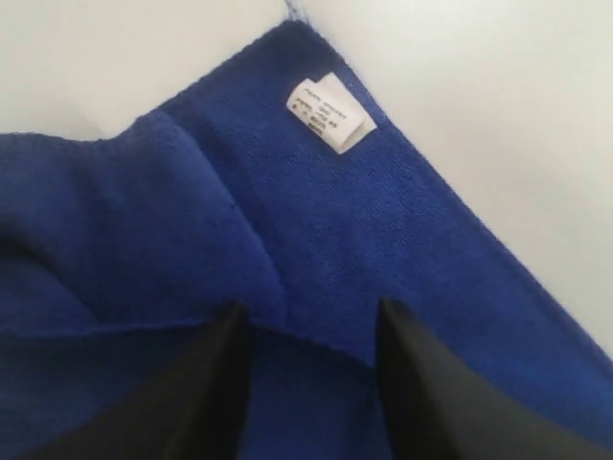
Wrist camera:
Find the depth of the towel at (384, 220). Answer in centimetres. 14.3 cm
What is the true length of the white tag at (330, 112), not its size in pixels? Answer in centimetres. 2.7 cm
Compute the depth of the white tag at (330, 112) in camera coordinates. Answer in centimetres. 15.0 cm
To pick up the white tag at (330, 112), how wide is it across? Answer in centimetres. 1.8 cm
